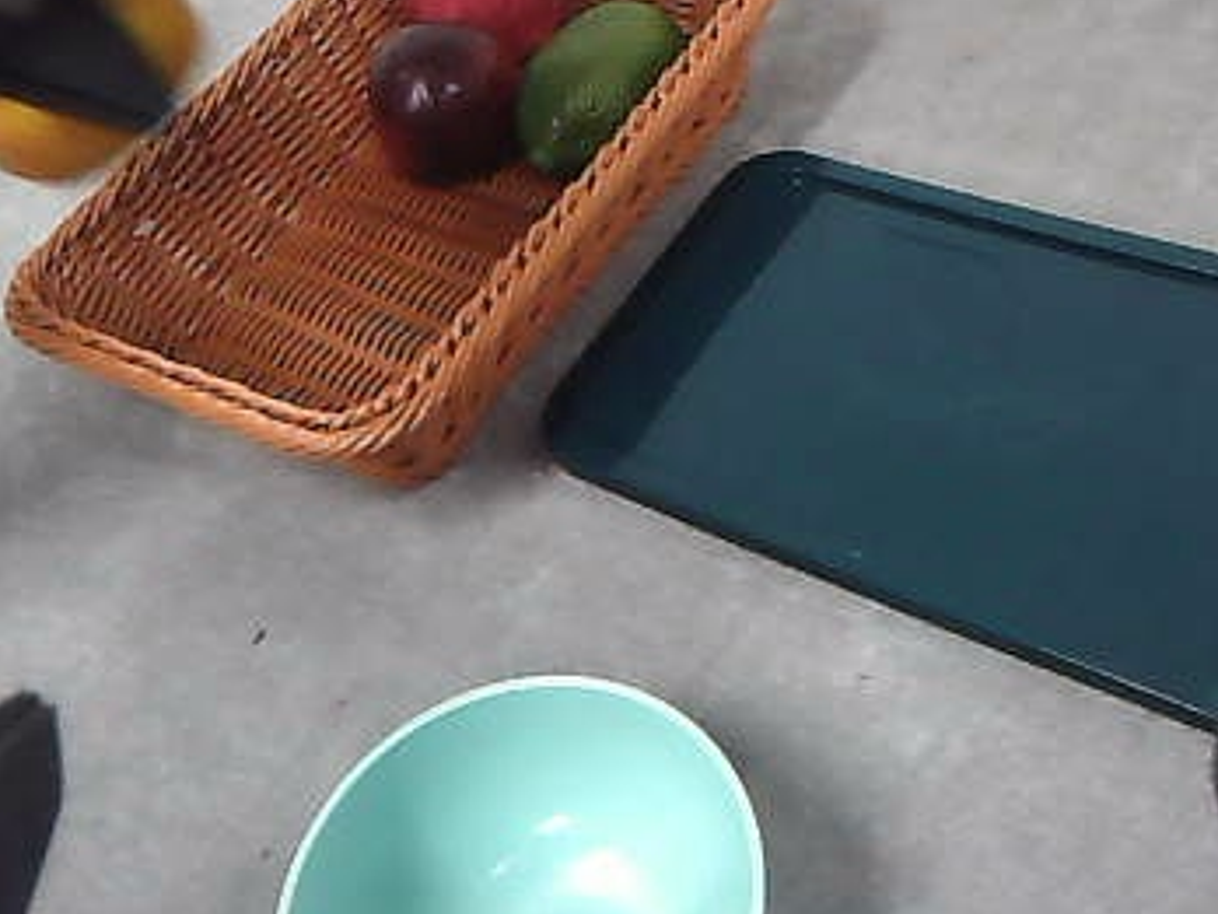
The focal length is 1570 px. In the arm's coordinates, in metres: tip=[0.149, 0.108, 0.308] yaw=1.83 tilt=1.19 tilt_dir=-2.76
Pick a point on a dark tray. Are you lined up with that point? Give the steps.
Dark tray: at (1156, 467)
Going straight down, the gripper lands: below the picture
Error right in the picture ≈ 0.086 m
Error up in the picture ≈ 0.253 m
Picture right, in the arm's axes = (cos(yaw), sin(yaw)) = (cos(1.83), sin(1.83)) = (-0.256, 0.967)
Picture up, in the arm's axes = (-sin(yaw), cos(yaw)) = (-0.967, -0.256)
Move = error right * picture right + error up * picture up = 0.086 * (-0.256, 0.967) + 0.253 * (-0.967, -0.256) = (-0.267, 0.018) m
New position = tip + move = (0.149, 0.108) + (-0.267, 0.018) = (-0.118, 0.126) m
Length of the move = sqrt((-0.267)^2 + 0.018^2) = 0.268 m
Lined up (within 0.02 m)? 0.268 >= 0.02, so no
